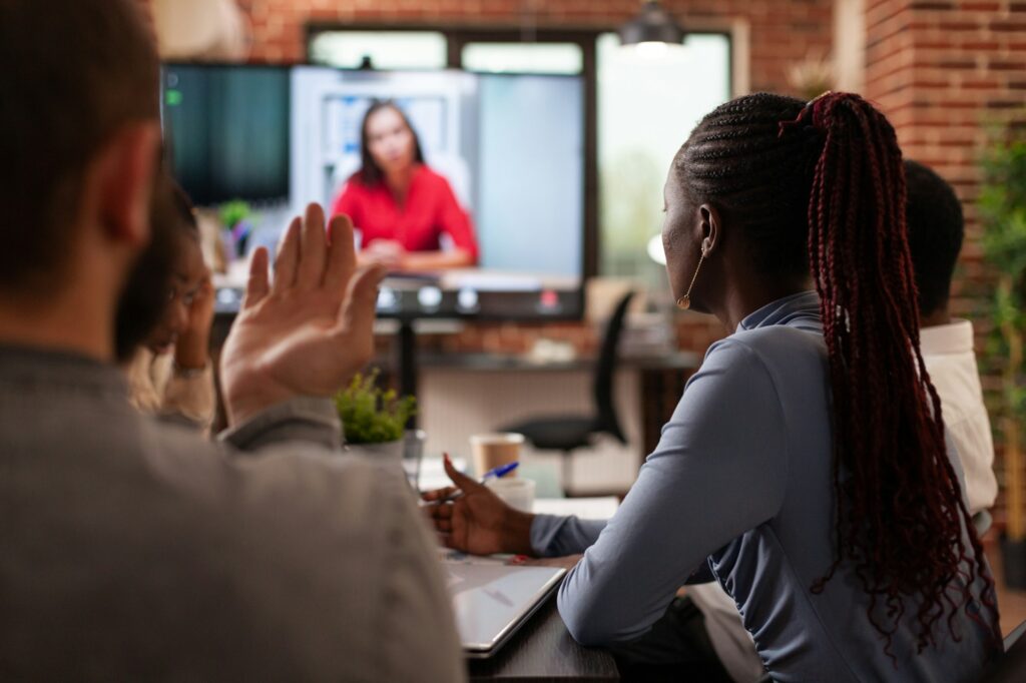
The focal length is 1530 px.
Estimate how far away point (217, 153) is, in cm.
426.1
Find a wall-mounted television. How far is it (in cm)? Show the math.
Location: (458, 143)
Opposite edges: (165, 110), (584, 220)
Size in the image = sqrt((584 - 165)^2 + (220 - 110)^2) = 433 px
Real size ≈ 121.4 cm
Depth = focal length * real size / size in the image = 1530 * 121.4 / 433 = 429.0 cm
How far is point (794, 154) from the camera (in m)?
1.854
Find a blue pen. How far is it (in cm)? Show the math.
Location: (483, 479)
Opposite edges: (438, 502), (518, 462)
Size in the image = sqrt((518 - 438)^2 + (502 - 462)^2) = 89 px
Real size ≈ 13.2 cm
Depth = focal length * real size / size in the image = 1530 * 13.2 / 89 = 226.9 cm
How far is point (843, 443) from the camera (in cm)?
173.8
